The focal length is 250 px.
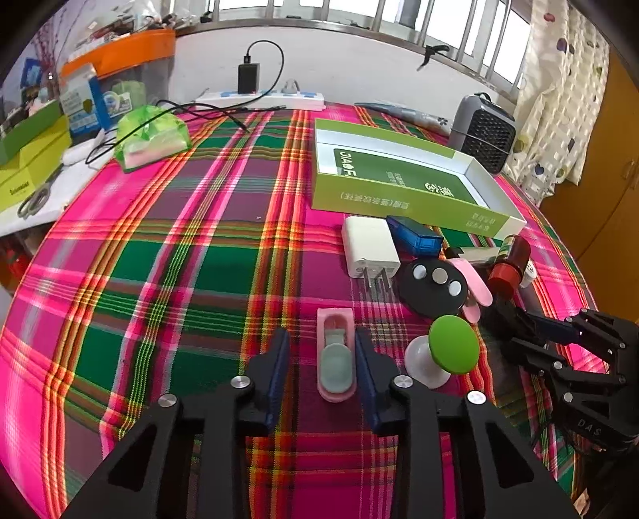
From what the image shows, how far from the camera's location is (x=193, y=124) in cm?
30.5

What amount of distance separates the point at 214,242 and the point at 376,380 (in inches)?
5.46

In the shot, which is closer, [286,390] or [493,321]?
[286,390]

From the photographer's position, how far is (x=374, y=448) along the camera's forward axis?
0.096 meters

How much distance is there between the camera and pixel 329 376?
0.340ft

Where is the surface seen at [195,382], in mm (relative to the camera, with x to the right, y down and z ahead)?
(-63, 56, 105)

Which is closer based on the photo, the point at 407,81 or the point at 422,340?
the point at 422,340

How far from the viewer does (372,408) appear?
2.80 inches

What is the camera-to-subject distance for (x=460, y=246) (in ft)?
0.606

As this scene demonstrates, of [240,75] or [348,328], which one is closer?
[348,328]

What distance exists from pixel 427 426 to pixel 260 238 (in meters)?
0.151

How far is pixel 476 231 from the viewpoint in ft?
0.700

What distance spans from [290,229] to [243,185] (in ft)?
0.243

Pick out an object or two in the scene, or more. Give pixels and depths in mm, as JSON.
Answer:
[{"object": "small pink case", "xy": [336, 359], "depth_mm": 108}, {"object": "power strip", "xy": [262, 103], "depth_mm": 374}, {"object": "green tissue pack", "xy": [151, 135], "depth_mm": 197}]

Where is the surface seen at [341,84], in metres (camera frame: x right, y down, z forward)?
(0.060, -0.502, 0.518)

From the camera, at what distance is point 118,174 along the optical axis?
209 mm

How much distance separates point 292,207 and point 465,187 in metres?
0.248

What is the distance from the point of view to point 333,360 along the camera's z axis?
107 millimetres
